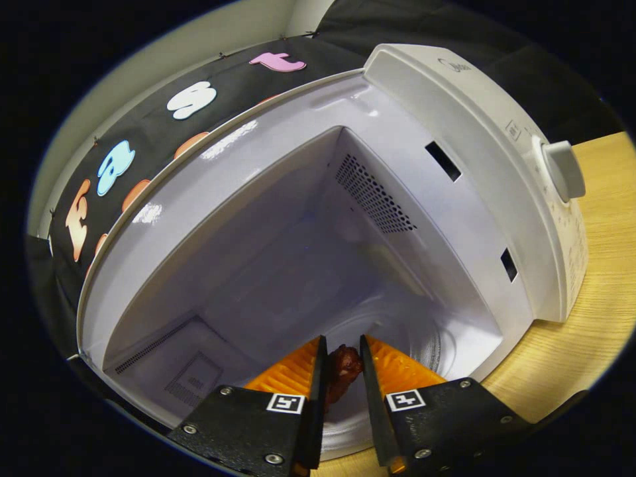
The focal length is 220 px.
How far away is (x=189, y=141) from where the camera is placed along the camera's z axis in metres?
0.461

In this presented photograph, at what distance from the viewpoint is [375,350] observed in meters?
0.104

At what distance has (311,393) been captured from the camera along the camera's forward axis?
64 mm

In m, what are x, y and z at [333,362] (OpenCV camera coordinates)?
(0.007, 0.082, 0.104)

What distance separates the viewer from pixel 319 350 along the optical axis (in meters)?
0.108

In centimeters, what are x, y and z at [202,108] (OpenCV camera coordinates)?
(-38.3, -47.1, 47.2)

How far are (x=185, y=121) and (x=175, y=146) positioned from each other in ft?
0.354

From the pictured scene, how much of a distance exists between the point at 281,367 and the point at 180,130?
711mm

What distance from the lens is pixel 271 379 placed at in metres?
0.074

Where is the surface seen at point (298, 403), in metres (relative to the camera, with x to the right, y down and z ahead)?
(-0.009, 0.066, 0.053)

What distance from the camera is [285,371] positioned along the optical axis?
82 mm

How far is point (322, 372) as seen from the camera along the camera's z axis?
85 millimetres

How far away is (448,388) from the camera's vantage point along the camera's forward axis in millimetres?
48

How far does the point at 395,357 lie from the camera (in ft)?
0.301
